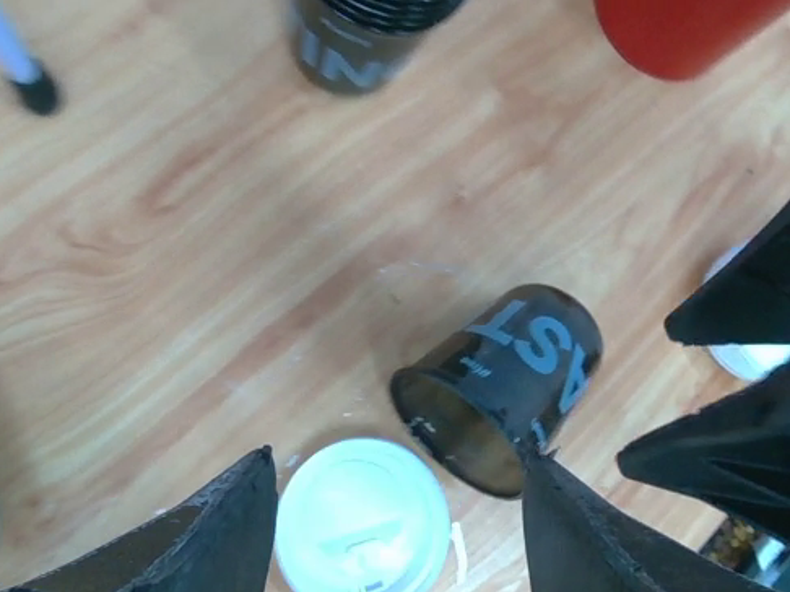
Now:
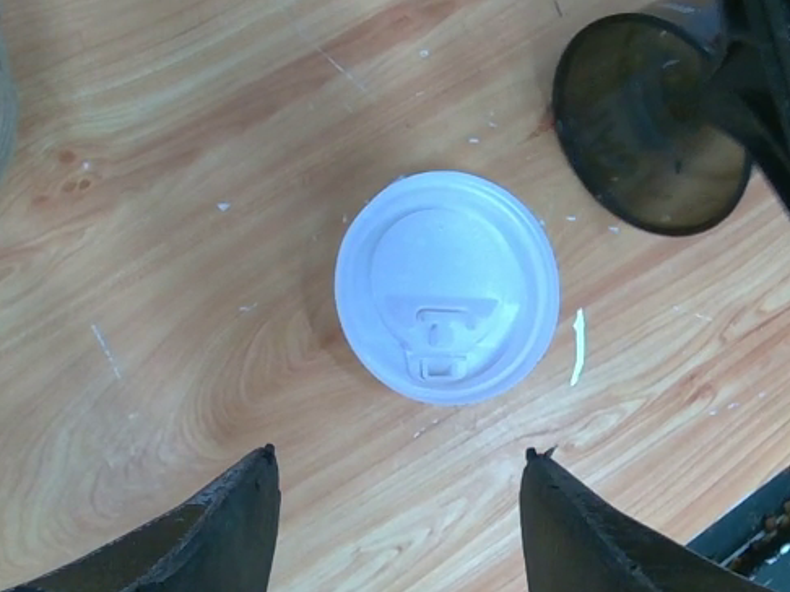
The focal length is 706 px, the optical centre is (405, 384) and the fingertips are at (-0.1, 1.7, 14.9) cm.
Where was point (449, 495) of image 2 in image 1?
out of view
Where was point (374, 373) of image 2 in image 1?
out of view
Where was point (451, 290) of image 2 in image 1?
[370, 520]
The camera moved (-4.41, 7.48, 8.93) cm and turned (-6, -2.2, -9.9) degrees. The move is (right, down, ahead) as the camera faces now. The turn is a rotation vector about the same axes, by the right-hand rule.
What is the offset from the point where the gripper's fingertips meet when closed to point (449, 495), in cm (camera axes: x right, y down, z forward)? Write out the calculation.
Same point in image 1: out of view, so can't triangulate
Depth by eye ≈ 30.2 cm
Right of the camera = (x - centre x) · depth / focal length = (449 - 405) · 30.2 / 706 = 1.9 cm
Down from the camera = (y - centre y) · depth / focal length = (495 - 384) · 30.2 / 706 = 4.7 cm
From the fingertips = (right, down, depth) - fingertips = (1.9, 4.7, 30.2) - (-0.1, 1.7, 14.9) = (2.0, 3.0, 15.3) cm
Between the fingers? no
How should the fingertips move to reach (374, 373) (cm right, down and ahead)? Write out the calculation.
Same point in image 1: out of view, so can't triangulate
Depth by eye ≈ 27.2 cm
Right of the camera = (x - centre x) · depth / focal length = (374 - 405) · 27.2 / 706 = -1.2 cm
Down from the camera = (y - centre y) · depth / focal length = (373 - 384) · 27.2 / 706 = -0.4 cm
From the fingertips = (right, down, depth) - fingertips = (-1.2, -0.4, 27.2) - (-0.1, 1.7, 14.9) = (-1.1, -2.1, 12.3) cm
Between the fingers? no
